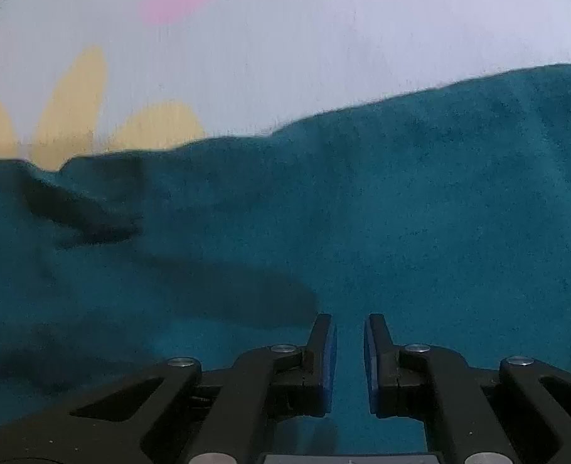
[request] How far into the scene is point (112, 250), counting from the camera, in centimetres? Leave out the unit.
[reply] 21.2
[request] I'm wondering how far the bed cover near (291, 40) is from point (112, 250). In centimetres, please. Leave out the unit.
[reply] 16.5
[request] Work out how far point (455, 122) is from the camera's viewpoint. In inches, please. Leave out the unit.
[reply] 9.3
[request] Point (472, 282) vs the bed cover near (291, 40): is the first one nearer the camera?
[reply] Yes
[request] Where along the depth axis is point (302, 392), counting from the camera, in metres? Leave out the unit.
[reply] 0.096
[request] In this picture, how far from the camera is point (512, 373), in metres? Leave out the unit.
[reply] 0.086
